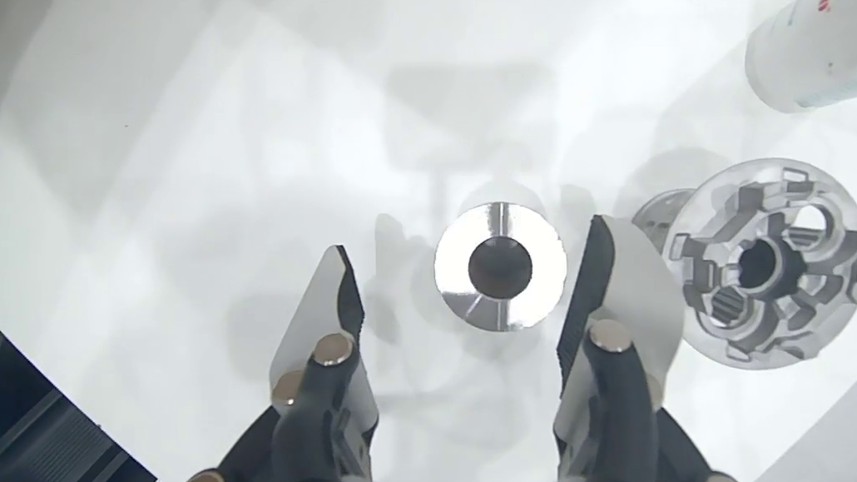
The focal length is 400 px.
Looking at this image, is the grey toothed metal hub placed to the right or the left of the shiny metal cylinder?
right
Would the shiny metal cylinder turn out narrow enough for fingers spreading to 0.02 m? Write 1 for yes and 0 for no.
0
